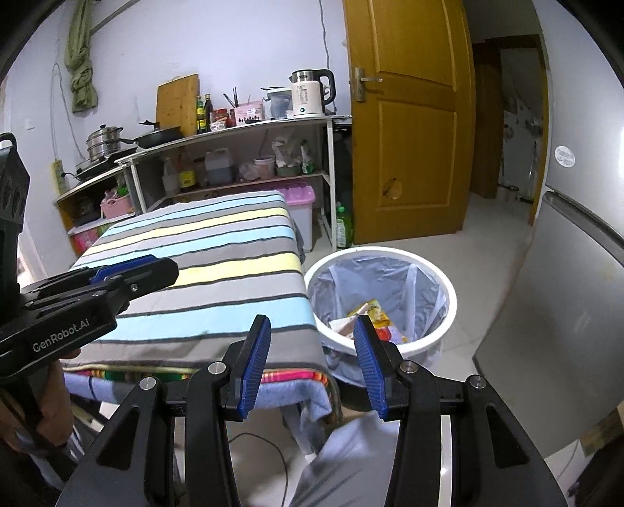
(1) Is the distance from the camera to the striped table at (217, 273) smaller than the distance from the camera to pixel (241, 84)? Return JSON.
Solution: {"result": true}
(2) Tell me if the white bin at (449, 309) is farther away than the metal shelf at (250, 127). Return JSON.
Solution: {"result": false}
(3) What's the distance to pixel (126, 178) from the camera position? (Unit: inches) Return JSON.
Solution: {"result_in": 35.5}
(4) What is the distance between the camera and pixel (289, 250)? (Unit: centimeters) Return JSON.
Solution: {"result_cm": 38.0}
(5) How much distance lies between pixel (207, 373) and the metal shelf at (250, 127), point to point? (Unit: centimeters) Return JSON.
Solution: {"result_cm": 109.4}
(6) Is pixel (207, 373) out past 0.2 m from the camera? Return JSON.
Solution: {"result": false}
